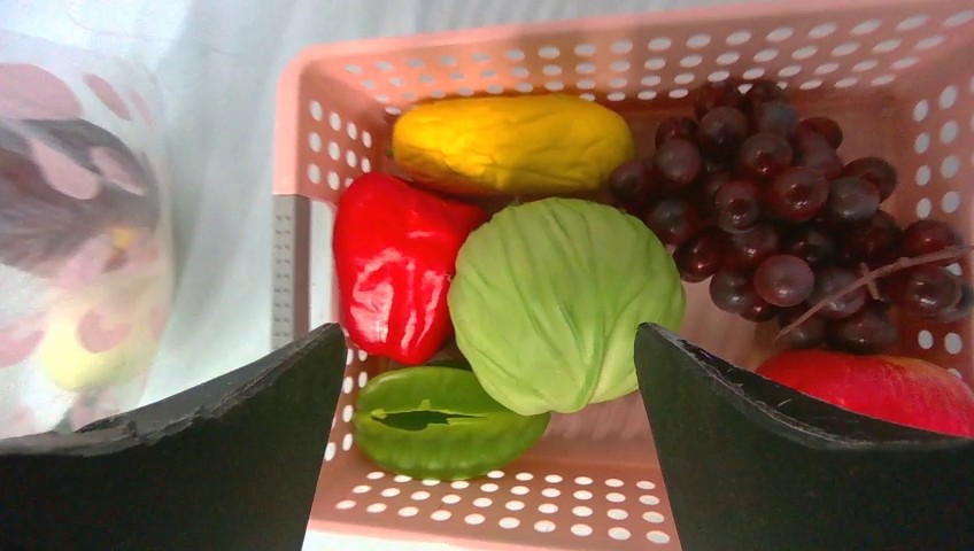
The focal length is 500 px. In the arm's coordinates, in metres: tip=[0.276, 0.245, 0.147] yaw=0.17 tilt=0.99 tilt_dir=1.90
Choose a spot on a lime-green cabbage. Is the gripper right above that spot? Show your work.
Lime-green cabbage: pixel (563, 303)
Where the gripper would land: (513, 331)
Offset right in the picture ≈ 0.019 m
Offset up in the picture ≈ 0.011 m
Picture right, in the arm's axes = (cos(yaw), sin(yaw)) = (cos(0.17), sin(0.17)) = (0.986, 0.169)
Picture up, in the arm's axes = (-sin(yaw), cos(yaw)) = (-0.169, 0.986)
Move = offset right × picture right + offset up × picture up = 0.019 × (0.986, 0.169) + 0.011 × (-0.169, 0.986) = (0.017, 0.014) m
Goal = tip + move = (0.276, 0.245) + (0.017, 0.014) = (0.293, 0.259) m
Distance to move = √(0.017² + 0.014²) = 0.022 m
Lined up (within 0.02 m)? 0.022 ≥ 0.02, so no
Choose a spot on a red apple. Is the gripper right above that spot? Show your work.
Red apple: pixel (878, 389)
Where the gripper would land: (513, 331)
Offset right in the picture ≈ 0.128 m
Offset up in the picture ≈ -0.020 m
Picture right, in the arm's axes = (cos(yaw), sin(yaw)) = (cos(0.17), sin(0.17)) = (0.986, 0.169)
Picture up, in the arm's axes = (-sin(yaw), cos(yaw)) = (-0.169, 0.986)
Move = offset right × picture right + offset up × picture up = 0.128 × (0.986, 0.169) + (-0.020) × (-0.169, 0.986) = (0.130, 0.002) m
Goal = tip + move = (0.276, 0.245) + (0.130, 0.002) = (0.406, 0.247) m
Distance to move = √(0.130² + 0.002²) = 0.130 m
Lined up (within 0.02 m)? 0.130 ≥ 0.02, so no
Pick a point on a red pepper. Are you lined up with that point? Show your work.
Red pepper: pixel (395, 270)
Where the gripper would land: (513, 331)
Offset right in the picture ≈ -0.058 m
Offset up in the picture ≈ 0.027 m
Picture right, in the arm's axes = (cos(yaw), sin(yaw)) = (cos(0.17), sin(0.17)) = (0.986, 0.169)
Picture up, in the arm's axes = (-sin(yaw), cos(yaw)) = (-0.169, 0.986)
Move = offset right × picture right + offset up × picture up = -0.058 × (0.986, 0.169) + 0.027 × (-0.169, 0.986) = (-0.062, 0.017) m
Goal = tip + move = (0.276, 0.245) + (-0.062, 0.017) = (0.214, 0.262) m
Distance to move = √((-0.062)² + 0.017²) = 0.064 m
Lined up (within 0.02 m)? 0.064 ≥ 0.02, so no
